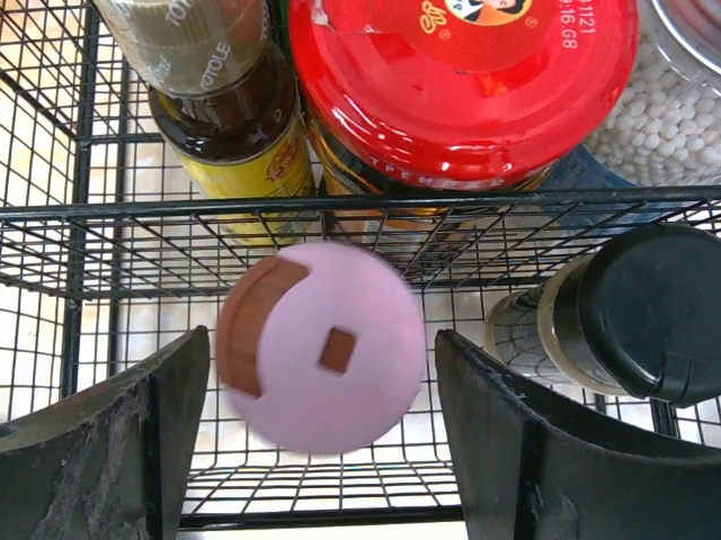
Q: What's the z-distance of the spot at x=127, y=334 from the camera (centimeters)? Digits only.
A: 24.0
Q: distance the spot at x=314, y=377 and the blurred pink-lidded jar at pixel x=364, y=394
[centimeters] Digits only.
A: 1.1
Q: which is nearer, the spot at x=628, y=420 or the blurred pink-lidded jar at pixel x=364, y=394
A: blurred pink-lidded jar at pixel x=364, y=394
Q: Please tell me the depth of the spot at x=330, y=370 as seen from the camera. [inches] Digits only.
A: 3.9
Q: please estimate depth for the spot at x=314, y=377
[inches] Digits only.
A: 3.9
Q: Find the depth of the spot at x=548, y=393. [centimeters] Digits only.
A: 10.0
